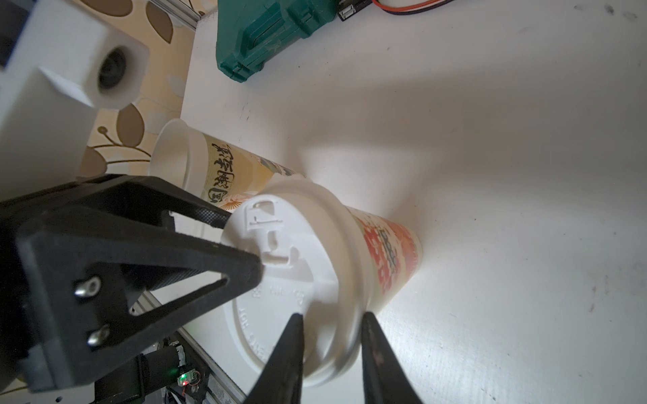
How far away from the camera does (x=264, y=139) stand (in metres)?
0.41

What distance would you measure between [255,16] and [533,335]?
1.696ft

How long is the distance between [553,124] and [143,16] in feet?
2.89

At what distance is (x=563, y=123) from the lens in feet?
0.62

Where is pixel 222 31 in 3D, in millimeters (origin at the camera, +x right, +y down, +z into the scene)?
(-202, -292, 426)

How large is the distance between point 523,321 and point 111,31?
31.8cm

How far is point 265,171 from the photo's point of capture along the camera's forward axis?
26.5cm

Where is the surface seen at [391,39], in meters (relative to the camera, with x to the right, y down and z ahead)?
(0.079, -0.188, 0.288)

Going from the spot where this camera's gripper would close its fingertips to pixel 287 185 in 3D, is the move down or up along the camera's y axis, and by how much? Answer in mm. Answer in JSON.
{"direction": "up", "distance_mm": 57}

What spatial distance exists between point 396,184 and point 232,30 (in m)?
0.39

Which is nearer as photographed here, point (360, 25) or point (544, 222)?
point (544, 222)

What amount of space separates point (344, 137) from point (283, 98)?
15.4cm

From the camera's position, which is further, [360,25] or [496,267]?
[360,25]

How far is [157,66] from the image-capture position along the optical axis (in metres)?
0.63

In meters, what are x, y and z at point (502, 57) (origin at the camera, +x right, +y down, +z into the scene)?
(0.168, -0.127, 0.219)

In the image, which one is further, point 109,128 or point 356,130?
point 109,128

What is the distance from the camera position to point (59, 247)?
0.251 feet

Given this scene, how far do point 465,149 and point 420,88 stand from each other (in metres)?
0.09

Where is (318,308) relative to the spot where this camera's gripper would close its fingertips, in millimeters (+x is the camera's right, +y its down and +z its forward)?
(-5, -7, 0)

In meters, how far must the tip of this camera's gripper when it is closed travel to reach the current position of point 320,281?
0.02

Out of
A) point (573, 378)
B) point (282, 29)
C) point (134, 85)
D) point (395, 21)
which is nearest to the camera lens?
point (134, 85)

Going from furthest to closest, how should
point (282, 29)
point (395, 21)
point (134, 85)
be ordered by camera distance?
1. point (282, 29)
2. point (395, 21)
3. point (134, 85)

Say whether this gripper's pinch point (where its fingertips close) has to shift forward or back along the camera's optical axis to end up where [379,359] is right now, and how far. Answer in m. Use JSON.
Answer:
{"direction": "back", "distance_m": 0.025}

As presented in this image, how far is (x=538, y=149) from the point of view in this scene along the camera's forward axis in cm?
19.6

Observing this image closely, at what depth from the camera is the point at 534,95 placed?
20.2 cm

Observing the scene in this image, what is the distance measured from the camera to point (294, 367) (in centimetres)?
7.4

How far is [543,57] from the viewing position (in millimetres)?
201
